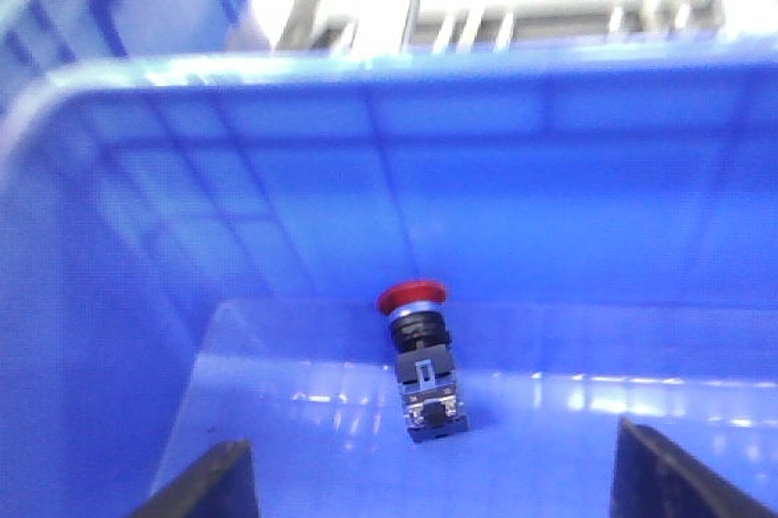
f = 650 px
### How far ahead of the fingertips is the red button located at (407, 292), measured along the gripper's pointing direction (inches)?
8.7 inches along the approach axis.

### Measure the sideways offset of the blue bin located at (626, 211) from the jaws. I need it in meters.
0.088 meters right or so.

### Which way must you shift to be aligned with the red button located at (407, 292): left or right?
The red button located at (407, 292)? left.

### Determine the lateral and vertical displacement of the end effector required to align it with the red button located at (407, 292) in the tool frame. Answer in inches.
The gripper should go 0.4 inches left and 1.7 inches down.

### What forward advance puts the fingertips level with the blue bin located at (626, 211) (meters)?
Approximately 0.193 meters.

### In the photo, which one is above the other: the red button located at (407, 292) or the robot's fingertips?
In the photo, the red button located at (407, 292) is above the robot's fingertips.

